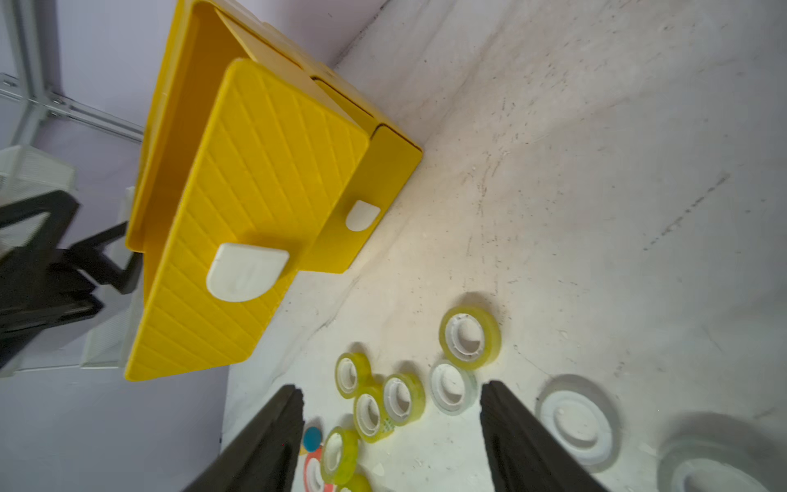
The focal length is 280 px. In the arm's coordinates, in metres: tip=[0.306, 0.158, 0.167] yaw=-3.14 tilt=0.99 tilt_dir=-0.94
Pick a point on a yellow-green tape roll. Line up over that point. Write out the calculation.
Yellow-green tape roll: pixel (468, 325)
Spot straight below the gripper: (531, 358)
Gap right in the image ≈ -0.050 m
Gap up in the image ≈ 0.022 m
Image right, in the arm's axes = (cos(yaw), sin(yaw)) = (cos(-3.14), sin(-3.14)) = (-1.000, -0.002)
Image up, in the arm's axes = (-sin(yaw), cos(yaw)) = (0.002, -1.000)
Move = gap right · image right + gap up · image up = -0.050 · (-1.000, -0.002) + 0.022 · (0.002, -1.000) = (0.050, -0.022) m
New position = tip + move = (0.306, 0.158) + (0.050, -0.022) = (0.356, 0.136) m
Length of the move = √(0.050² + (-0.022)²) = 0.055 m
Lined up already (within 0.02 m)? 0.055 ≥ 0.02, so no
